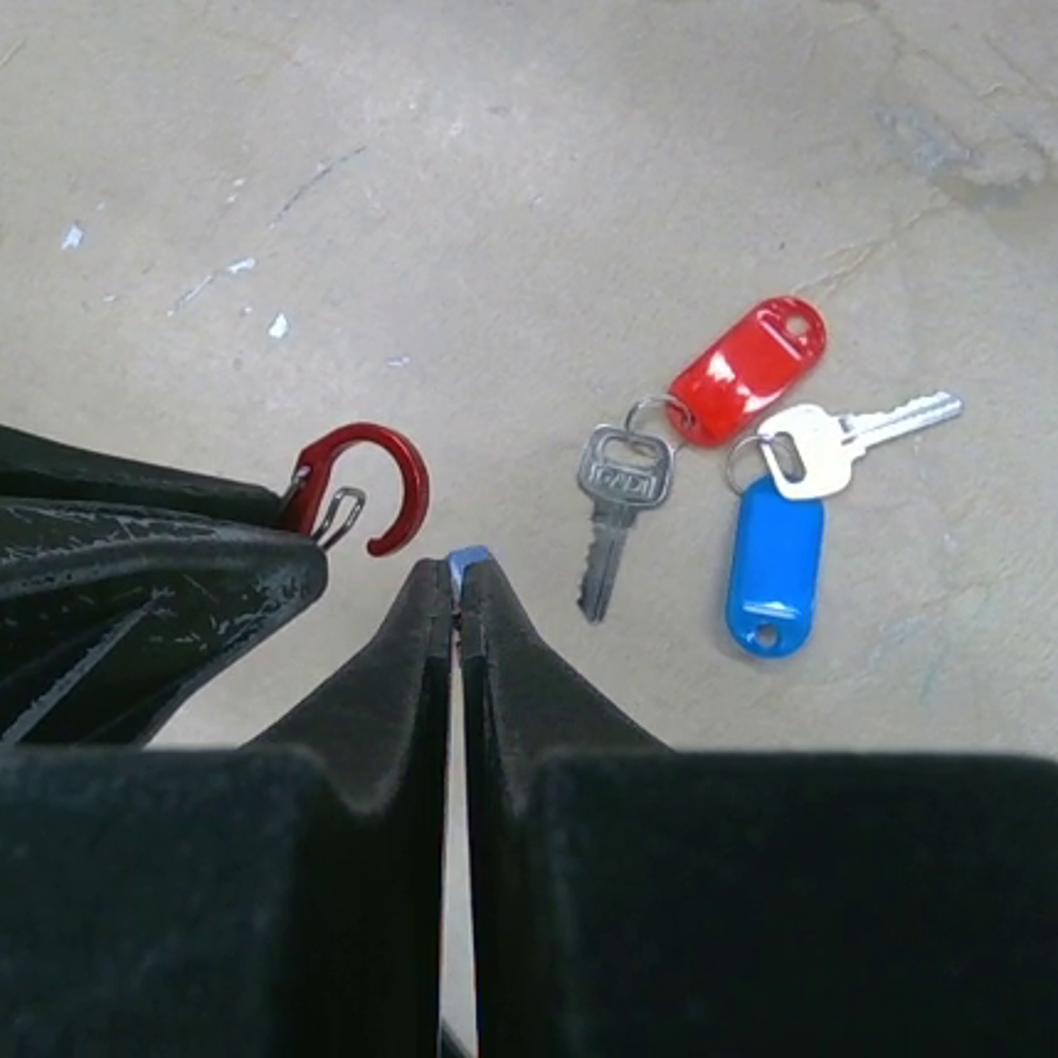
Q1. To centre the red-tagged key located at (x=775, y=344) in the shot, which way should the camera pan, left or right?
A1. right

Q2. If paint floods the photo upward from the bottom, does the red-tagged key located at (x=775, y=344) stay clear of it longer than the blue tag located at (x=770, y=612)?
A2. yes

